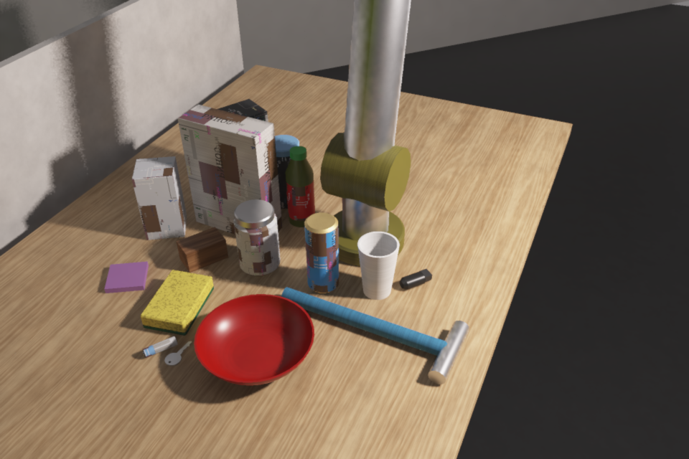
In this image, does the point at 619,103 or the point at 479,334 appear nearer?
the point at 479,334

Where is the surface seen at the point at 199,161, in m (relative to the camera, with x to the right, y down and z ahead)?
(-0.256, -0.121, 1.151)

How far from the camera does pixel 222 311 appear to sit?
101.1cm

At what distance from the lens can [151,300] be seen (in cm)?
104.1

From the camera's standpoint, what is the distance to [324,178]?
1.085 m

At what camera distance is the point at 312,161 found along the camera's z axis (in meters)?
1.421

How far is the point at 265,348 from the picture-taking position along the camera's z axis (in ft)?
3.254

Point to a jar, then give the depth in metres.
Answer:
(257, 237), 1.070 metres

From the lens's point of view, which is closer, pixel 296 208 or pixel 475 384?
pixel 475 384

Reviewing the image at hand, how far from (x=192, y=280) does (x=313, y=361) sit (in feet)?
0.833

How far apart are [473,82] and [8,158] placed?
2.902 meters

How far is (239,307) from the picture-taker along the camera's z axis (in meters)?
1.025

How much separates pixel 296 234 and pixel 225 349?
30.1 cm

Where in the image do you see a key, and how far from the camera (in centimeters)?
(176,356), 98.1 centimeters

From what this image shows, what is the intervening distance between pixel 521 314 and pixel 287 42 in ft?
7.051

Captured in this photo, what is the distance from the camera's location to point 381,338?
101.1 centimetres

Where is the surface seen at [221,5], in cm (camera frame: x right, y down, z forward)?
(-31.9, -58.1, 169.4)

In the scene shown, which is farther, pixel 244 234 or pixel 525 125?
pixel 525 125

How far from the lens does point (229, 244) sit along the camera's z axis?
1.196m
